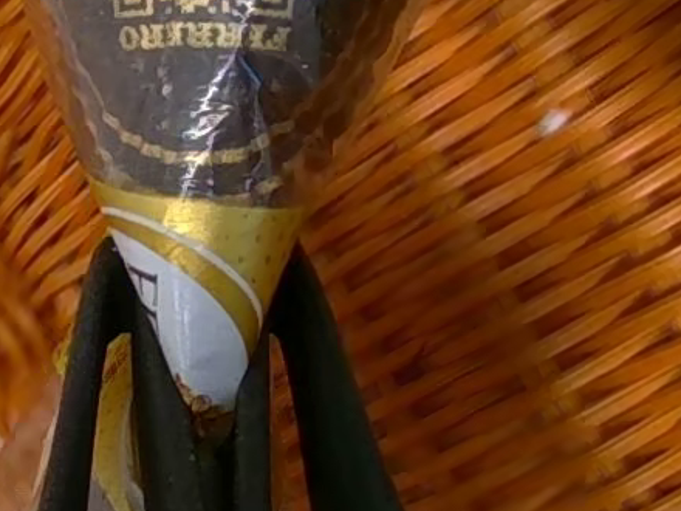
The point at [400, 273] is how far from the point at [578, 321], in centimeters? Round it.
3cm
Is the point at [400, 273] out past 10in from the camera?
No
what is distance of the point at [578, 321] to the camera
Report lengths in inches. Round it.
6in
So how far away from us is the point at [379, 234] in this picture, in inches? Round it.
7in
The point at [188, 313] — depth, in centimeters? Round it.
10cm
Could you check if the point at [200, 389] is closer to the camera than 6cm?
No
